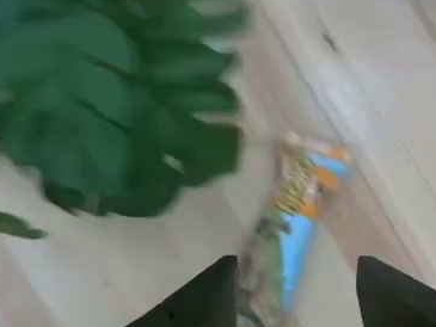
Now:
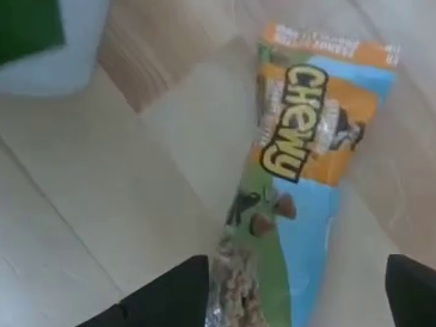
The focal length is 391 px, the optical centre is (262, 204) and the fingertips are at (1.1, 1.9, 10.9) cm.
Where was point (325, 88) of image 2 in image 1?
[311, 169]
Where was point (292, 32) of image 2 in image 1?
[297, 137]
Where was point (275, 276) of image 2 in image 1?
[277, 264]
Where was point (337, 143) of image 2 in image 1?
[316, 198]
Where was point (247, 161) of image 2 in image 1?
[268, 202]
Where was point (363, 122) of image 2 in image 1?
[329, 188]
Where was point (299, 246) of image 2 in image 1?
[292, 249]
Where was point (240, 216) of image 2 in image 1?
[261, 230]
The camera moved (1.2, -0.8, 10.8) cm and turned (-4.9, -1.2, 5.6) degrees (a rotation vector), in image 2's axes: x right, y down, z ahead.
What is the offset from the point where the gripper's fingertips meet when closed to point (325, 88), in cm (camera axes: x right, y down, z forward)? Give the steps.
In image 1: (311, 169)
Lens distortion: small
With the camera's turn undone = (311, 169) rotated by (4.9, 1.2, -5.6) degrees = (315, 130)
Disparity in y = 130 − 88 = 42 px
Pixels from centre = 130 − 204 = -74 px
Depth = (focal length × move down − pixels from centre × move ahead) ÷ disparity = (391 × (-0.8) − (-74) × 10.8) ÷ 42 = (-312.8 − (-799.2)) ÷ 42 = 486.4 ÷ 42 = 11.6 cm
Right of the camera = (x − centre x) × depth ÷ focal length = (325 − 262) × 11.6 ÷ 391 = 1.9 cm
Down from the camera = (y − centre y) × depth ÷ focal length = (88 − 204) × 11.6 ÷ 391 = -3.4 cm
From the fingertips = (right, down, depth) − fingertips = (1.9, -3.4, 11.6) − (1.1, 1.9, 10.9) = (0.8, -5.3, 0.7) cm
Between the fingers? no
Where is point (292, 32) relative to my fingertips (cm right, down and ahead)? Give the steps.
In image 1: (297, 137)
Lens distortion: small
With the camera's turn undone = (297, 137) rotated by (4.9, 1.2, -5.6) degrees = (297, 98)
Disparity in y = 98 − 32 = 66 px
Pixels from centre = 98 − 204 = -106 px
Depth = (focal length × move down − pixels from centre × move ahead) ÷ disparity = (391 × (-0.8) − (-106) × 10.8) ÷ 66 = (-312.8 − (-1144.8)) ÷ 66 = 832 ÷ 66 = 12.6 cm
Right of the camera = (x − centre x) × depth ÷ focal length = (292 − 262) × 12.6 ÷ 391 = 1.0 cm
Down from the camera = (y − centre y) × depth ÷ focal length = (32 − 204) × 12.6 ÷ 391 = -5.5 cm
From the fingertips = (right, down, depth) − fingertips = (1.0, -5.5, 12.6) − (1.1, 1.9, 10.9) = (-0.1, -7.4, 1.7) cm
Between the fingers? no
